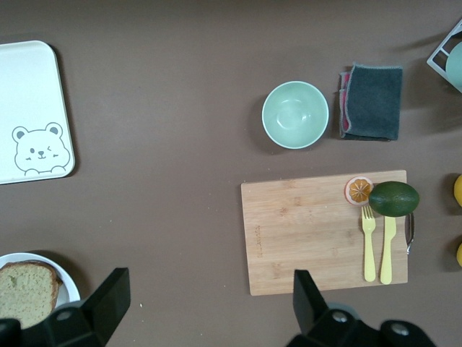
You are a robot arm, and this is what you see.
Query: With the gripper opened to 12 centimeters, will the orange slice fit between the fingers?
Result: Yes.
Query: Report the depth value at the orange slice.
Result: 54.8 centimeters.
